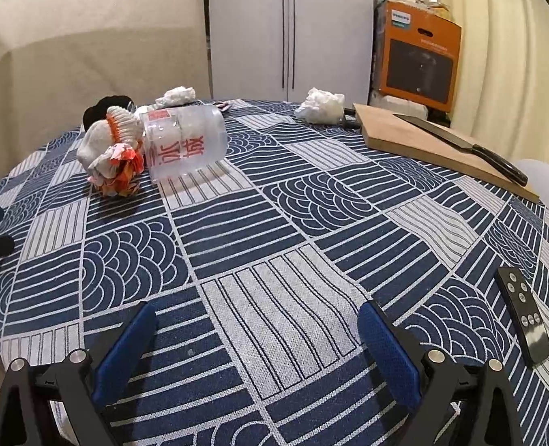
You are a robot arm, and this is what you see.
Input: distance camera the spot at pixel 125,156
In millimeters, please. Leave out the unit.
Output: 173
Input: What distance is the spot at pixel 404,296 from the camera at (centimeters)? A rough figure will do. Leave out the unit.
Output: 13
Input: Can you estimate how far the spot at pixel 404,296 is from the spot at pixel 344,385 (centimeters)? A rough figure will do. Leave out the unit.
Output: 7
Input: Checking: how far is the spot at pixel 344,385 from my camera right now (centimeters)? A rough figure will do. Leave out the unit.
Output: 9
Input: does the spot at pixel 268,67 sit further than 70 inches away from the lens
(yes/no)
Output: No.
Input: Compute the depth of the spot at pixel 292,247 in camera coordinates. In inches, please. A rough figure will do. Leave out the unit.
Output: 6
